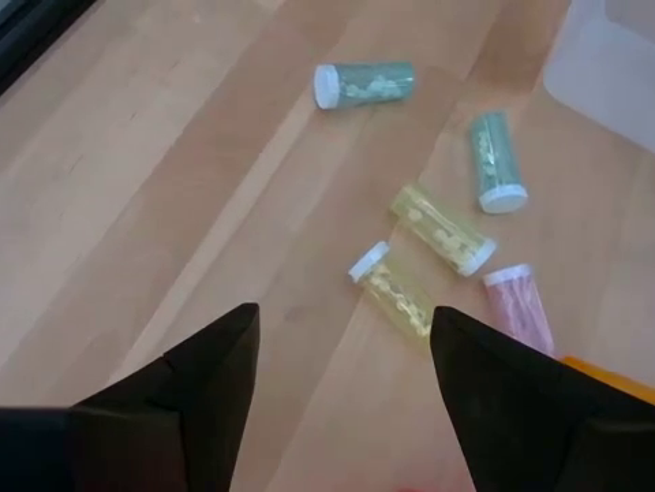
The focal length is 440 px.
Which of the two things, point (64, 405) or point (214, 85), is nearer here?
point (64, 405)

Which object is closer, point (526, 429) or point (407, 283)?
point (526, 429)

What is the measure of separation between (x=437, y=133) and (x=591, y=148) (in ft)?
0.390

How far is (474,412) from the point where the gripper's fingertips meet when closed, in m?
0.036

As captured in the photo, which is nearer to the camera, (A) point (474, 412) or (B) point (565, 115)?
(A) point (474, 412)

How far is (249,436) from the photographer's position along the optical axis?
0.218 metres

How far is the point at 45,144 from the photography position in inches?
9.50

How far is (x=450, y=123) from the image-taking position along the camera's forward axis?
30.6 cm

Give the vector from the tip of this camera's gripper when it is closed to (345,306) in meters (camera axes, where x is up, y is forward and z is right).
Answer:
(-0.014, 0.140, 0.005)

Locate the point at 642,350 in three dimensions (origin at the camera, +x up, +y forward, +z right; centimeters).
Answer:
(-6.5, 28.2, 19.6)

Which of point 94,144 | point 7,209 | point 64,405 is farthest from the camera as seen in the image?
point 94,144

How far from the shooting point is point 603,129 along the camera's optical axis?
0.334 meters

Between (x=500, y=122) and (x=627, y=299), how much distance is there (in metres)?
0.141

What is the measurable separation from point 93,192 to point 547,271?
0.277m

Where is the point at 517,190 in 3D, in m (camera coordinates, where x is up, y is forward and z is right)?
(0.033, 0.270, 0.114)

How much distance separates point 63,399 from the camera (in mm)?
205

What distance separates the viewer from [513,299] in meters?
0.252

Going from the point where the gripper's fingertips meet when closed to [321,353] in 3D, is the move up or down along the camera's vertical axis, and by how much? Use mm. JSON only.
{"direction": "down", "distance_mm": 38}

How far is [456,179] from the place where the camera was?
11.51 inches

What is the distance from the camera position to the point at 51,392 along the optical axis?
0.672ft

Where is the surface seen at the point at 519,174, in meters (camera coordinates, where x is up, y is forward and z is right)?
(0.044, 0.278, 0.118)

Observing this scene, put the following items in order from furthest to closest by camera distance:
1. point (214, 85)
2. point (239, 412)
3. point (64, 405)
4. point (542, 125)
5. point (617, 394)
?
point (542, 125) → point (214, 85) → point (64, 405) → point (239, 412) → point (617, 394)

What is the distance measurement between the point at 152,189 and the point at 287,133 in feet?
0.291

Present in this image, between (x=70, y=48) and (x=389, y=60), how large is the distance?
0.207 metres

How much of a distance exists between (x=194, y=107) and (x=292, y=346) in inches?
6.14

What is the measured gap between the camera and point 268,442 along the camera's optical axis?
0.720 feet

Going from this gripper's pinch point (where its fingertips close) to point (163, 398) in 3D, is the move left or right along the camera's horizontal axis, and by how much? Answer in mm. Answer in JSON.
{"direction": "left", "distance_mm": 28}
